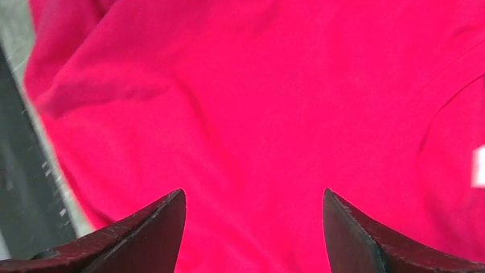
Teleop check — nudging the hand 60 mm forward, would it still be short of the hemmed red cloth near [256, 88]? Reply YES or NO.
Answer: YES
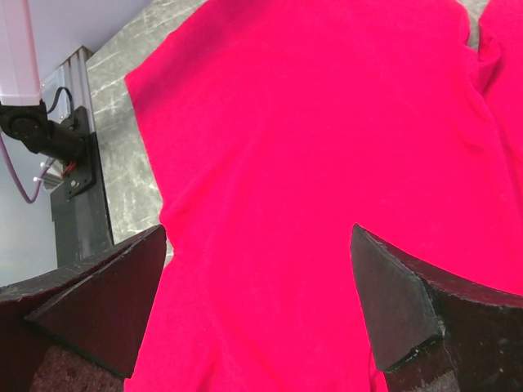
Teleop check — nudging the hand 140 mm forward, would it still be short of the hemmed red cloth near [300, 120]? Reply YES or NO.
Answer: YES
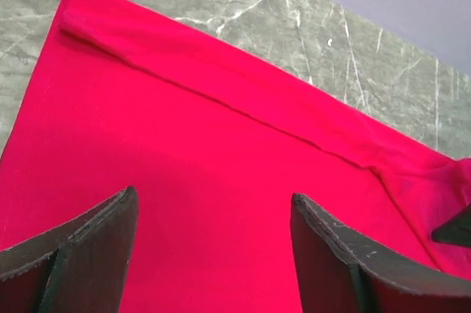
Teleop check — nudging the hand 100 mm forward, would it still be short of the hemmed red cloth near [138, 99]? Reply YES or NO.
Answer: YES
